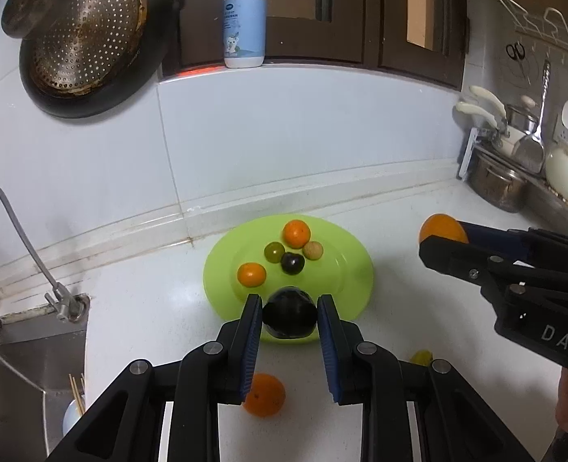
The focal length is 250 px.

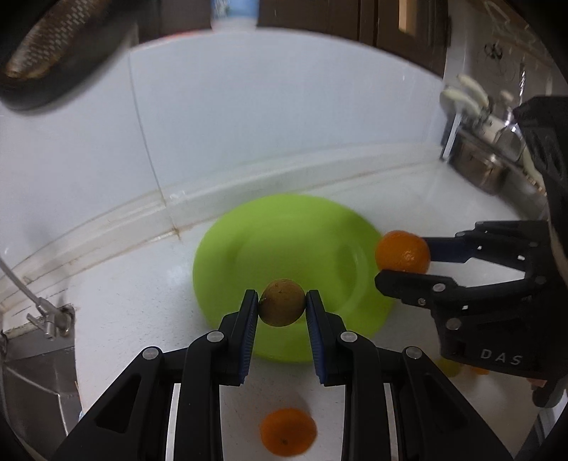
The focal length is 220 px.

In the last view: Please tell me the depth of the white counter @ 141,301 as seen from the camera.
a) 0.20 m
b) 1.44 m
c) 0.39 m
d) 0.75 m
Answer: a
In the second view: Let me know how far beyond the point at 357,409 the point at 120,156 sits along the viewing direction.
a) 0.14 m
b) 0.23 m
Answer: a
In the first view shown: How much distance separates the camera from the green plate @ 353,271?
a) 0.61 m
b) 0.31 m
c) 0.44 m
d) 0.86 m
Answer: b
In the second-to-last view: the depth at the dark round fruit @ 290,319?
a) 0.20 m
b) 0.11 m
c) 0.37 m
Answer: b
